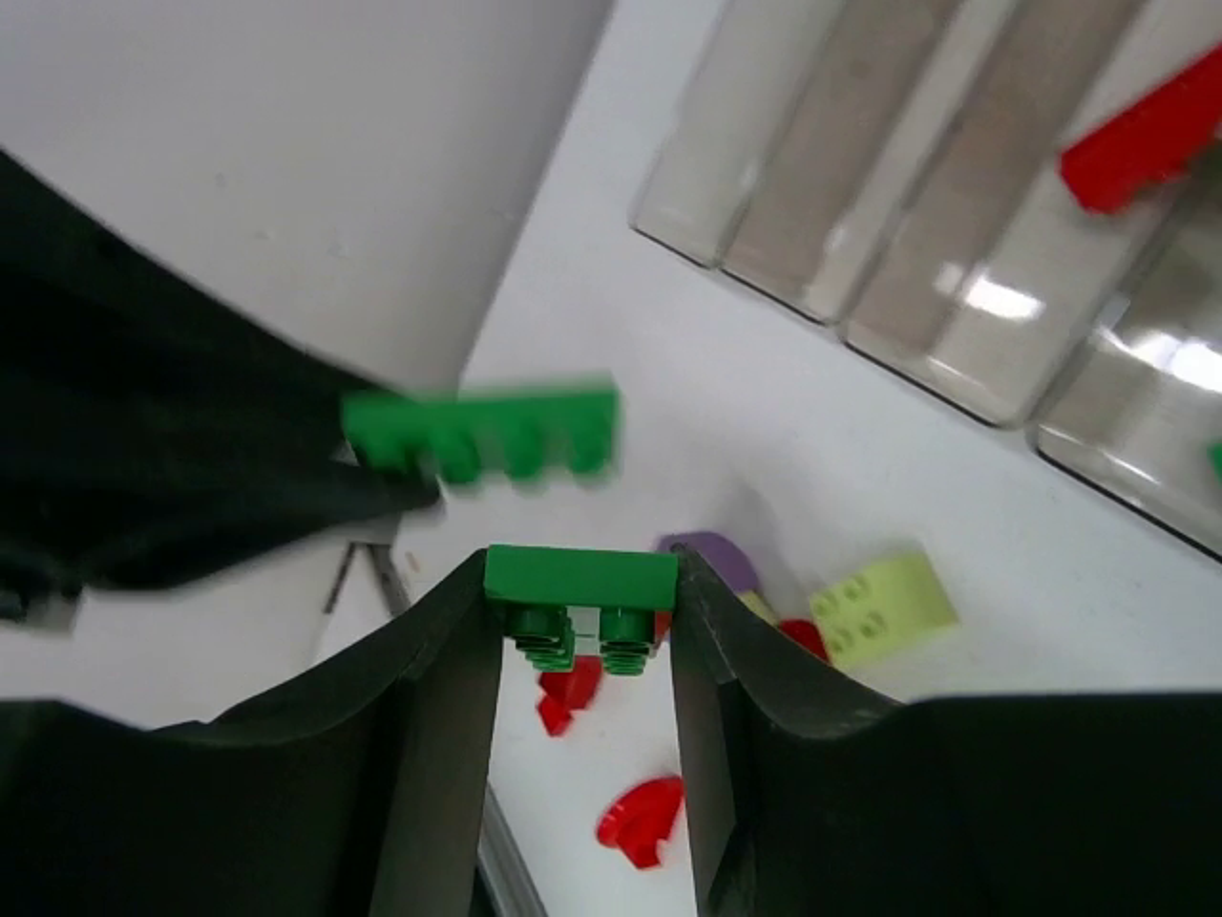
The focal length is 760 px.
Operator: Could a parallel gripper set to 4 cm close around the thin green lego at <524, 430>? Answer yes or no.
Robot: yes
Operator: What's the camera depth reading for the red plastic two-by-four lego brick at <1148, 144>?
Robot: ~23.0 cm
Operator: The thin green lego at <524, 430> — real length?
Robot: ~5.8 cm
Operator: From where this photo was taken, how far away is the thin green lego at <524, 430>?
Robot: ~16.1 cm
